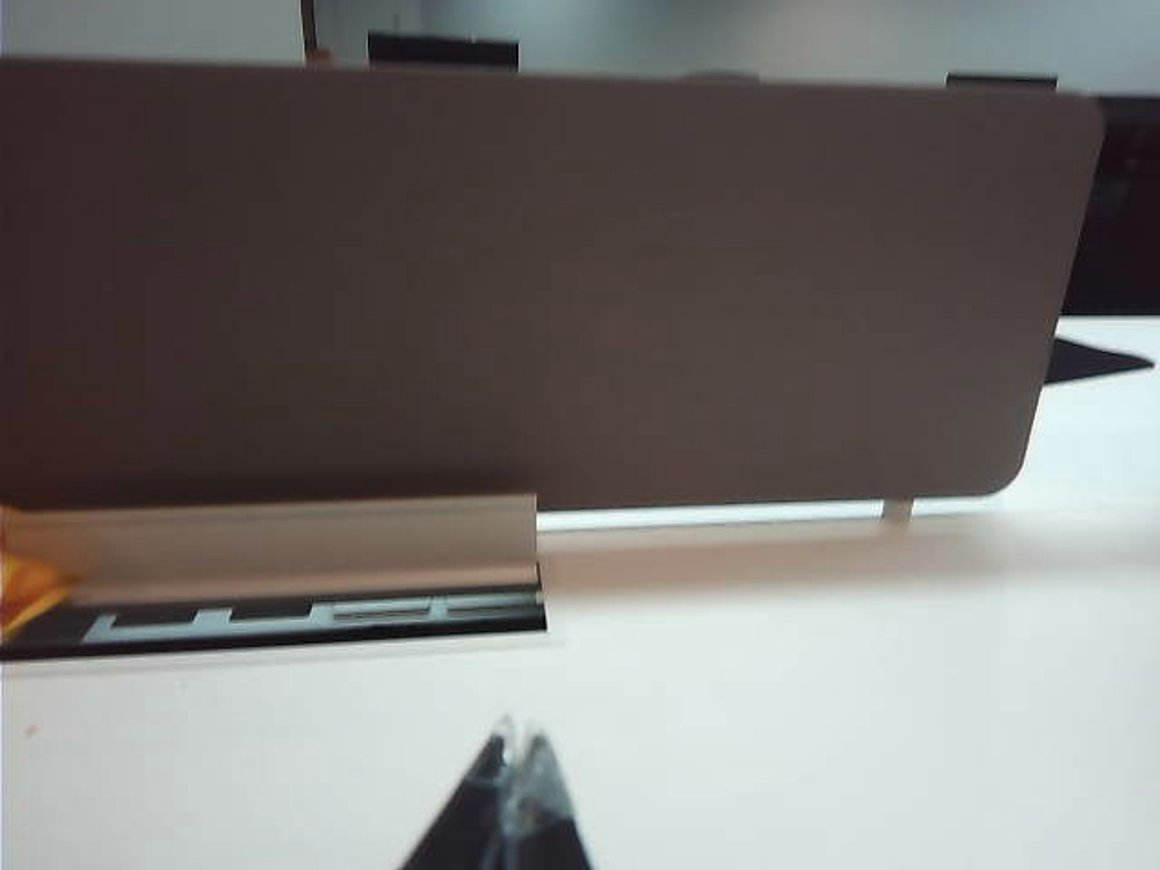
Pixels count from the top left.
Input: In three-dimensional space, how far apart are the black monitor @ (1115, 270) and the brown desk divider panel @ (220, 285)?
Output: approx. 2434 millimeters
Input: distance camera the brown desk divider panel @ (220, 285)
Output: approx. 553 millimeters
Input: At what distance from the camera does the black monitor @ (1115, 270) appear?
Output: approx. 2275 millimeters
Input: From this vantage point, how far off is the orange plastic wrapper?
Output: approx. 542 millimeters
